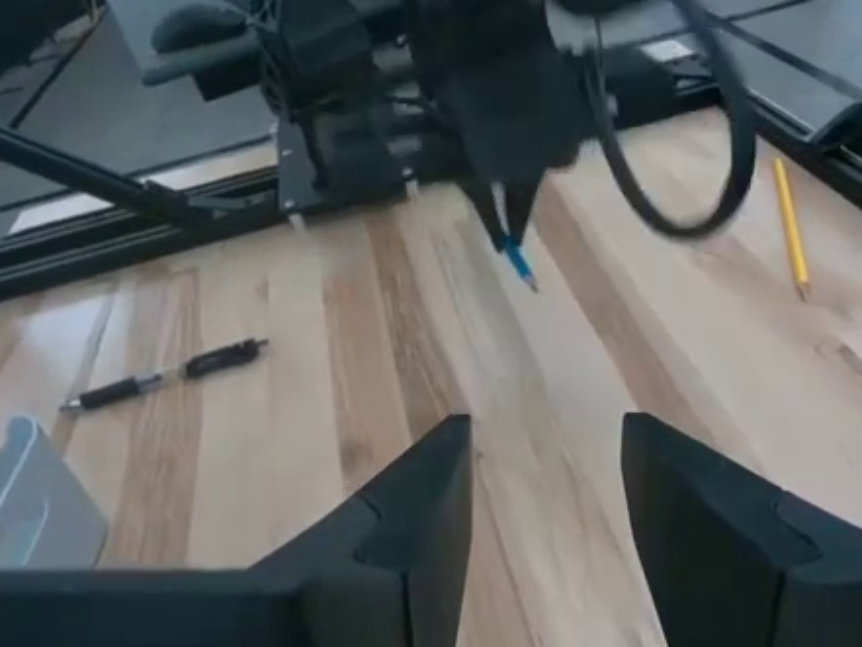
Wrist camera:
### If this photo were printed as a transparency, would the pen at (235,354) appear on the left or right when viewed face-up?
left

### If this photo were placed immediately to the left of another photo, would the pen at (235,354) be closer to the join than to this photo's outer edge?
no

